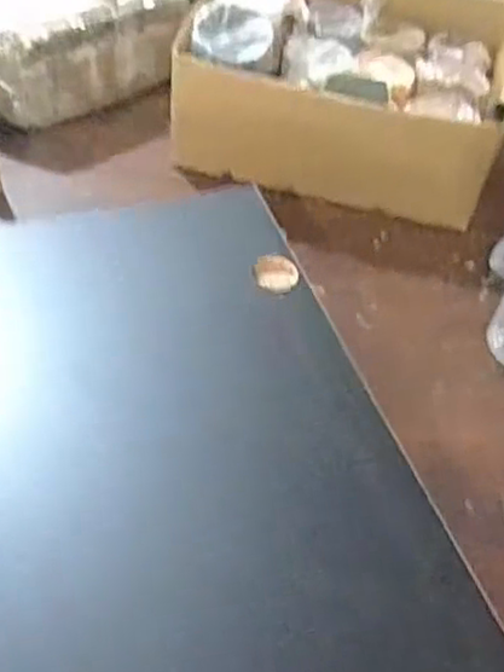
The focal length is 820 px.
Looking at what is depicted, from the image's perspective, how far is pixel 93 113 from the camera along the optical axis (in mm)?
860

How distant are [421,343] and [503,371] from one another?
2.87 inches

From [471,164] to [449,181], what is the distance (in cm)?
2.5

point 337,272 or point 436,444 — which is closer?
point 436,444

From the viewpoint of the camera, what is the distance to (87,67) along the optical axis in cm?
82.2

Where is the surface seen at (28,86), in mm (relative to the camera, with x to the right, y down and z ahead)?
(-216, -240, 794)

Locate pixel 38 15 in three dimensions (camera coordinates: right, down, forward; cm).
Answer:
(-21.0, -31.5, 81.2)

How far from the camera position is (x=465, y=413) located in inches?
26.28

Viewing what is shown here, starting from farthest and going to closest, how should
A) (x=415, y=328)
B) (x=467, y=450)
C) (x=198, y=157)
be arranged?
(x=198, y=157) > (x=415, y=328) > (x=467, y=450)

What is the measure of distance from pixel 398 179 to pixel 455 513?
33.3 cm

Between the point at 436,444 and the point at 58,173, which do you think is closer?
the point at 436,444

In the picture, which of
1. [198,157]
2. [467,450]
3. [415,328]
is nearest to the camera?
[467,450]

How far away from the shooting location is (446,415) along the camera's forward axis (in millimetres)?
663

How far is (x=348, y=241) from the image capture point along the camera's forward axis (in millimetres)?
767

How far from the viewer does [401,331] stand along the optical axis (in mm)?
712

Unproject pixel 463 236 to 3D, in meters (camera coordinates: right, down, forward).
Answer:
(0.204, -0.096, 0.796)

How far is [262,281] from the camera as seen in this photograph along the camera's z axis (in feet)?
1.986

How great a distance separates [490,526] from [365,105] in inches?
15.35

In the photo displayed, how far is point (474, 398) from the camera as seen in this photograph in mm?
679

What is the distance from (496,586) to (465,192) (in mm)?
376

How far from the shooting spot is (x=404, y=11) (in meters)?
0.892

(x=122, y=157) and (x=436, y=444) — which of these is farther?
(x=122, y=157)

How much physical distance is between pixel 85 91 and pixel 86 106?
0.058ft
